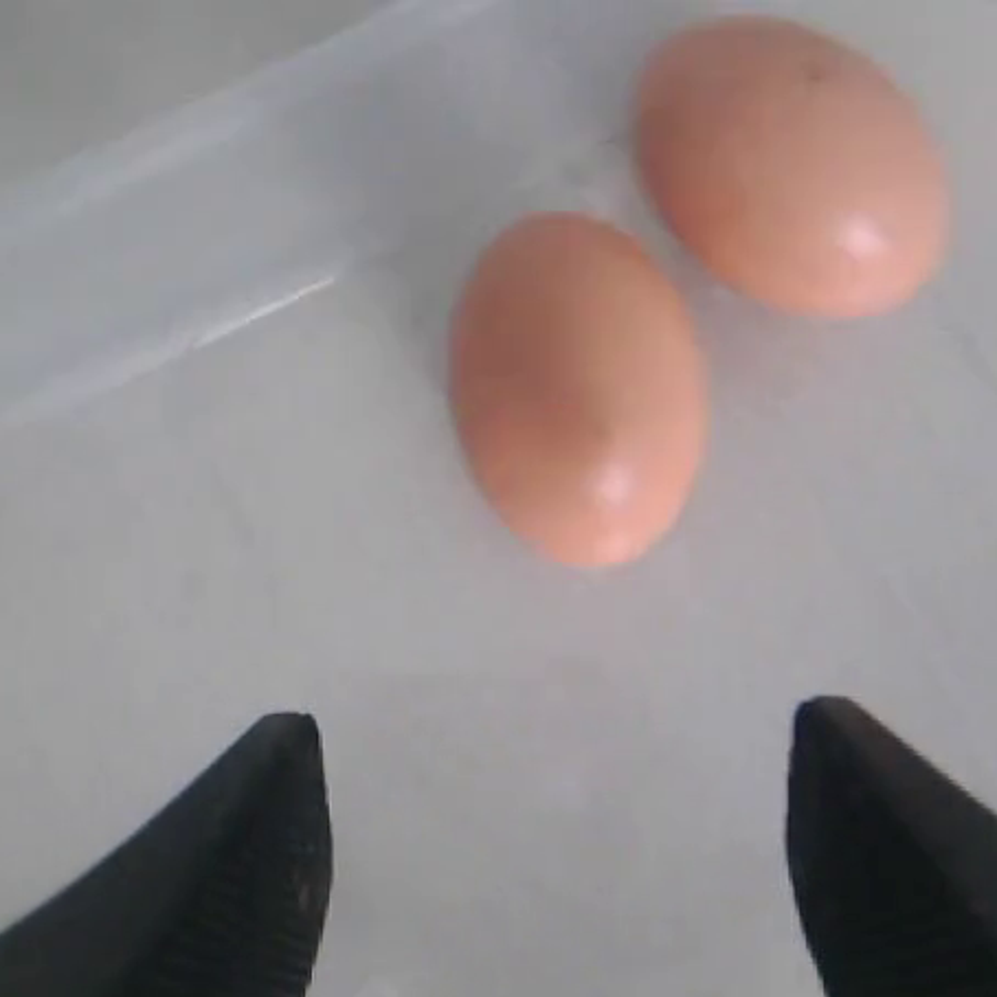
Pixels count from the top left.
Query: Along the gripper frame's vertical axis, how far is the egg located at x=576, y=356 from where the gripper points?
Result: up 3.2 cm
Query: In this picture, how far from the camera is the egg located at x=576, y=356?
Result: around 17.1 cm
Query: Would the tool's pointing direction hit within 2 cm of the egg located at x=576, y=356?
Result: no
